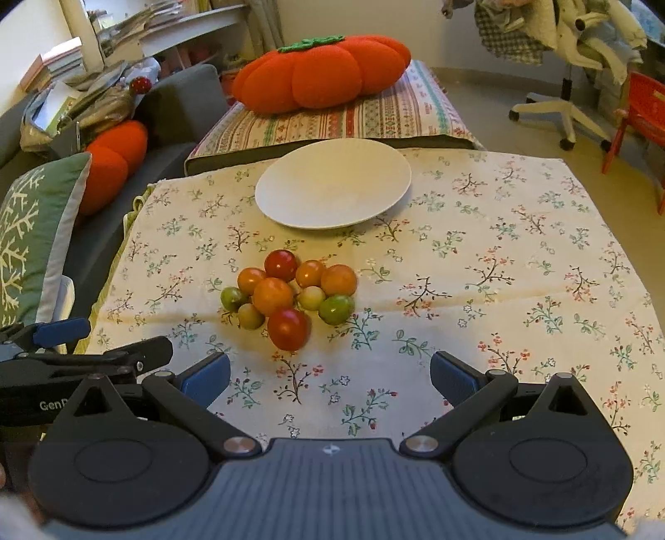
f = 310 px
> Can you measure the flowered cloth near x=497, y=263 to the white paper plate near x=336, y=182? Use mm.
roughly 253 mm
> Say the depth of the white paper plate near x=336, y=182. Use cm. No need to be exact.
roughly 44 cm
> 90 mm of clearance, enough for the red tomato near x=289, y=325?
yes
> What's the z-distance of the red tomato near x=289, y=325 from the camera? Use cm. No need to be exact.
roughly 29 cm
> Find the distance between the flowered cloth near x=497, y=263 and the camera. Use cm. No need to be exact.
roughly 32 cm
